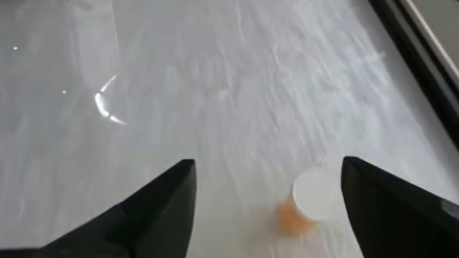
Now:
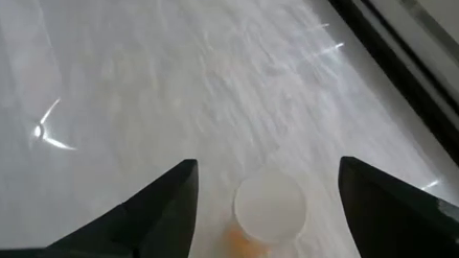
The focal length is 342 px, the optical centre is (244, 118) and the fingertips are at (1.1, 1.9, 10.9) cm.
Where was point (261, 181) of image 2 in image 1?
[314, 178]
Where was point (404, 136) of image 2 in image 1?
[436, 156]
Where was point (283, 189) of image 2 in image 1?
[329, 185]
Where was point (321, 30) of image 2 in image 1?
[374, 54]
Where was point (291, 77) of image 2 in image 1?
[343, 93]
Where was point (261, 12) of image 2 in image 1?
[324, 32]
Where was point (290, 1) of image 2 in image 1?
[351, 25]
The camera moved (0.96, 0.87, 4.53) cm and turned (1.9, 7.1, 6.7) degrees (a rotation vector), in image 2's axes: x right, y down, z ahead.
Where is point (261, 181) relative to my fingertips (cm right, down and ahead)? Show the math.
Match in image 1: (314, 178)
Lens distortion: small, but the parallax is too slight for a reliable depth
Depth by eye ≈ 11.3 cm
Right of the camera = (x − centre x) × depth / focal length = (261 − 244) × 11.3 / 342 = 0.6 cm
Down from the camera = (y − centre y) × depth / focal length = (181 − 118) × 11.3 / 342 = 2.1 cm
From the fingertips = (right, down, depth) − fingertips = (0.6, 2.1, 11.3) − (1.1, 1.9, 10.9) = (-0.5, 0.2, 0.4) cm
Would the fingertips close on that exact spot? yes
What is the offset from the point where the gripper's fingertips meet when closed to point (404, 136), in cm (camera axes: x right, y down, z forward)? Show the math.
Match in image 1: (436, 156)
Lens distortion: small, but the parallax is too slight for a reliable depth
Depth by eye ≈ 19.4 cm
Right of the camera = (x − centre x) × depth / focal length = (404 − 244) × 19.4 / 342 = 9.1 cm
Down from the camera = (y − centre y) × depth / focal length = (136 − 118) × 19.4 / 342 = 1.0 cm
From the fingertips = (right, down, depth) − fingertips = (9.1, 1.0, 19.4) − (1.1, 1.9, 10.9) = (8.0, -0.9, 8.5) cm
Would the fingertips close on that exact spot? no
